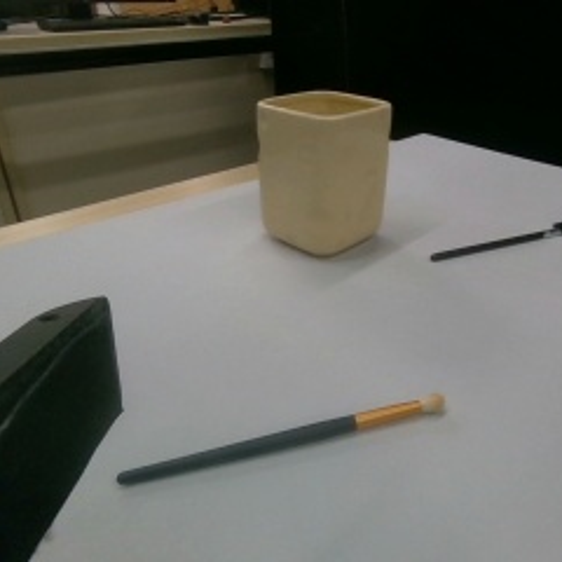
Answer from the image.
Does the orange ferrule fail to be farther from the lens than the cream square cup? yes
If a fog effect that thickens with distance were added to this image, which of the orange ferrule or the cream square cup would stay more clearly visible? the orange ferrule
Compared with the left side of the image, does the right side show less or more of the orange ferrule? more
